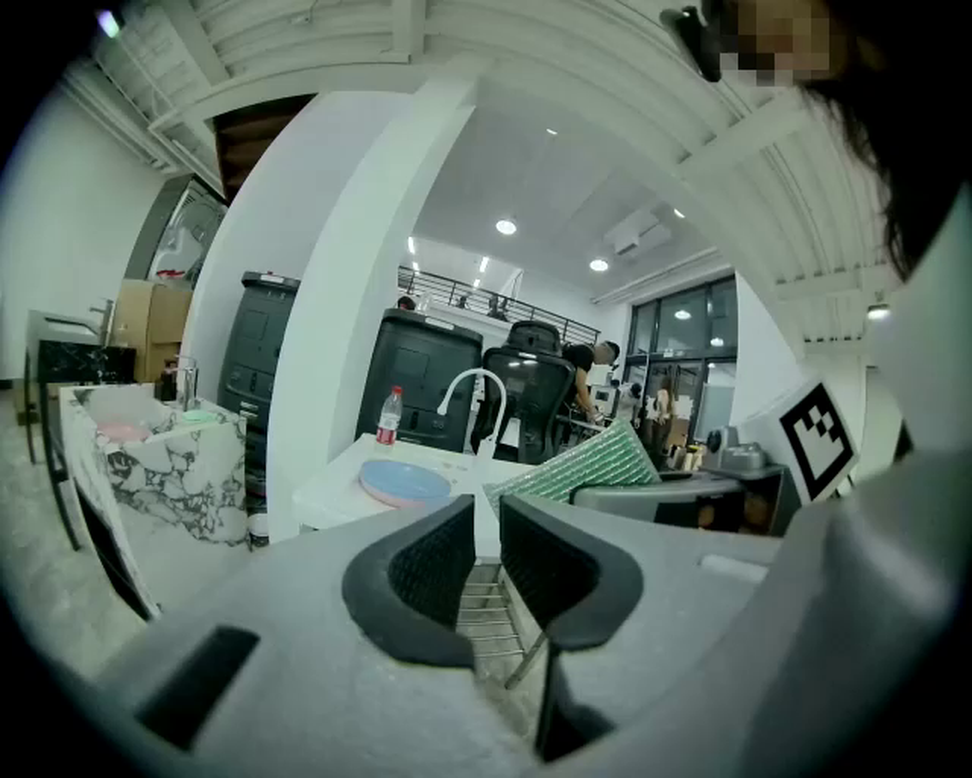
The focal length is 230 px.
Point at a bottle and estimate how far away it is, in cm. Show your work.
Location: (389, 420)
Opposite edges: (382, 448), (398, 386)
Apparent span = √((398 − 382)² + (448 − 386)²) = 64 px
Real span ≈ 21.3 cm
Distance from the camera = focal length × real span / apparent span = 230 × 21.3 / 64 = 76.5 cm
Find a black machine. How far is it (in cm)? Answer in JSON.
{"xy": [419, 353], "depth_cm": 103.6}
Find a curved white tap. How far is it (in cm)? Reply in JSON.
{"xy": [488, 444], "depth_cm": 80.1}
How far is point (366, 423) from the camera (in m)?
0.99
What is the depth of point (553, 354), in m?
1.20
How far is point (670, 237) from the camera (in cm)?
399.8
